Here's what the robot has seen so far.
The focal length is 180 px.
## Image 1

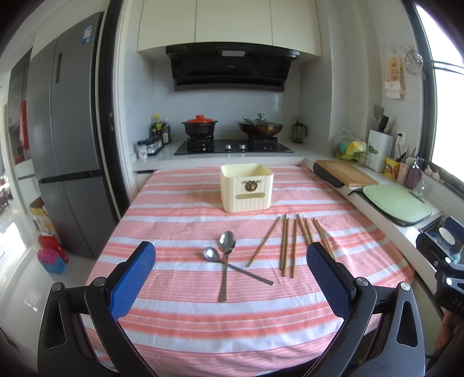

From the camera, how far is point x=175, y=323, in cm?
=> Around 24.7 cm.
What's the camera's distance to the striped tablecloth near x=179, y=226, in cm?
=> Around 51.4 cm.
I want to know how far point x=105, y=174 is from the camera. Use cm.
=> Around 86.0 cm.
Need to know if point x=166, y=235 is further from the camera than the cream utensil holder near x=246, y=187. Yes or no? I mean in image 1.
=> No.
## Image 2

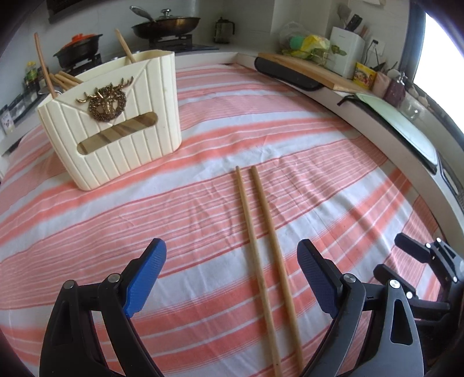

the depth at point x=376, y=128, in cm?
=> Around 26.1 cm.
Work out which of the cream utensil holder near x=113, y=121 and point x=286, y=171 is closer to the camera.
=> The cream utensil holder near x=113, y=121.
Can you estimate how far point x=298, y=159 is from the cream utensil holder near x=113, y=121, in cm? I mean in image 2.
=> Around 23.1 cm.
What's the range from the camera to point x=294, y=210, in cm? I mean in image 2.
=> Around 18.1 cm.
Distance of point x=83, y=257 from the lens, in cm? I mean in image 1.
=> Around 114.6 cm.
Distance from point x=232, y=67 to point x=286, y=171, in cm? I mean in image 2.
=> Around 52.6 cm.
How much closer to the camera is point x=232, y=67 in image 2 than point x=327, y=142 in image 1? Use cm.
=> 54.9 cm.
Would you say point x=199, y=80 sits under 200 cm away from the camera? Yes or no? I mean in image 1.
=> Yes.
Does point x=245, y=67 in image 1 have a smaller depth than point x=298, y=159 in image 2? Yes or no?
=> No.
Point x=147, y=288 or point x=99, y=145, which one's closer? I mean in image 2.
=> Point x=147, y=288.
